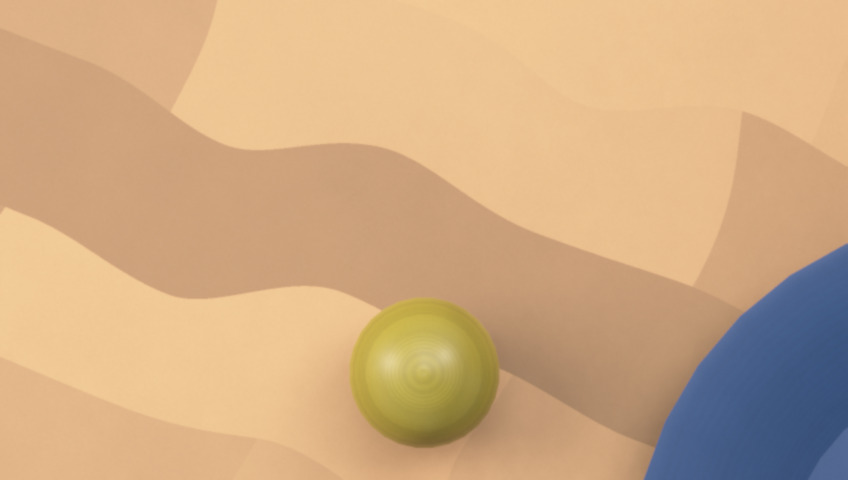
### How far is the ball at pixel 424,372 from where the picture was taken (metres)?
The camera is 0.468 m from the ball at pixel 424,372.

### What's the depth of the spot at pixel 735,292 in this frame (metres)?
The spot at pixel 735,292 sits about 0.505 m away.

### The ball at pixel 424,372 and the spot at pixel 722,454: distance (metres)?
approx 0.078 m

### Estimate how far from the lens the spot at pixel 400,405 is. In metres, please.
0.470 m from the camera.

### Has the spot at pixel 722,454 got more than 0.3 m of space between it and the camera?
Yes

